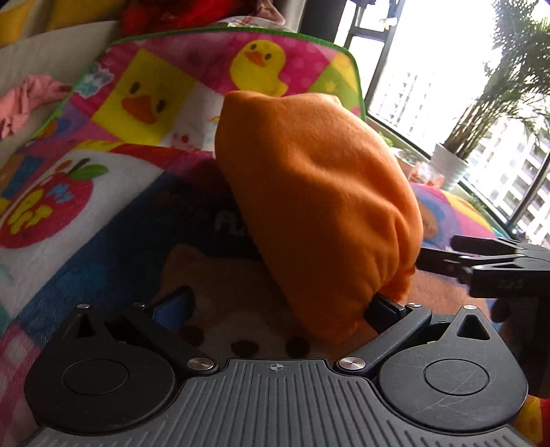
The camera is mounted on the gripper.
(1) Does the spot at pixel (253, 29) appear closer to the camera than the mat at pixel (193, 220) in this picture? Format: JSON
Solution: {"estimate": false}
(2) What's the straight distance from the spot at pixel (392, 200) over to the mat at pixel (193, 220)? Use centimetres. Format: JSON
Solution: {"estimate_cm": 15.2}
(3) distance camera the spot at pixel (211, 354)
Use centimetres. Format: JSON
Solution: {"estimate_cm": 13.1}
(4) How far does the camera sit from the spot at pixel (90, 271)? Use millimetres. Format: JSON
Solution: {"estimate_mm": 142}
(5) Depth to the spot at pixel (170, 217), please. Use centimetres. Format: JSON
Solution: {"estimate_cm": 20.0}
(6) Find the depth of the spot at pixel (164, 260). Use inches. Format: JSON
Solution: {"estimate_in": 6.7}
